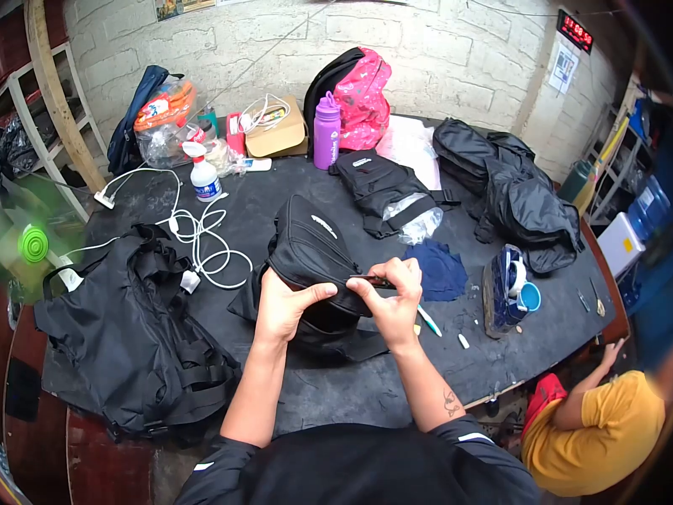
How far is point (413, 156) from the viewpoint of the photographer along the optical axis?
2.587 feet

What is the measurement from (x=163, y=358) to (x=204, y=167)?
535 millimetres

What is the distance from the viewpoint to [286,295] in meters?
0.295

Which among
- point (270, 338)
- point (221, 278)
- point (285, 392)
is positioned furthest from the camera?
point (221, 278)

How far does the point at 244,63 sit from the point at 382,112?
656 mm

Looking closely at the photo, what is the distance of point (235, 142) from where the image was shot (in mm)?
755

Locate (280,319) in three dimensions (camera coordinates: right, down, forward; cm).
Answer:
(-6.3, 7.7, 28.2)

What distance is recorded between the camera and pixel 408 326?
30.6cm

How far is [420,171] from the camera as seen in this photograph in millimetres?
770

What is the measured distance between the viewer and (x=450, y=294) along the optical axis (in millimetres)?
586

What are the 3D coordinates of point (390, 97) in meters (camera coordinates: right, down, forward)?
(0.278, -0.741, 1.070)

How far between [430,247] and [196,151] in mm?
667

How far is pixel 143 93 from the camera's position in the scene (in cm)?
56.1

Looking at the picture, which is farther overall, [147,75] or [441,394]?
[147,75]

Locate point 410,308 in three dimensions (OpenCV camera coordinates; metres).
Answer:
(0.090, 0.067, 0.300)

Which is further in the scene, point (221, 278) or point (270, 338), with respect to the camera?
point (221, 278)

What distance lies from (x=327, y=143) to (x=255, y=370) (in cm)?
65.5

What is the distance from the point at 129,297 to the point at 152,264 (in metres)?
0.089

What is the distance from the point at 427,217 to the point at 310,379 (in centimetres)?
51.1

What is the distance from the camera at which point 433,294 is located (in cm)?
58.2

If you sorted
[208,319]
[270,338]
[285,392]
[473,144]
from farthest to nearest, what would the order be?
[473,144]
[208,319]
[285,392]
[270,338]

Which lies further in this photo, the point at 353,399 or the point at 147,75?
the point at 147,75

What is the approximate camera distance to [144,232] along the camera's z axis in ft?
1.334
